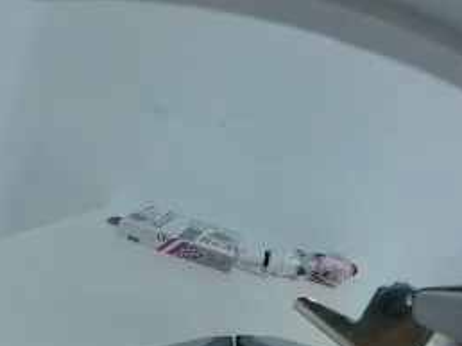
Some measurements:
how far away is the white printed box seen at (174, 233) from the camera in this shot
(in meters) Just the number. 0.564
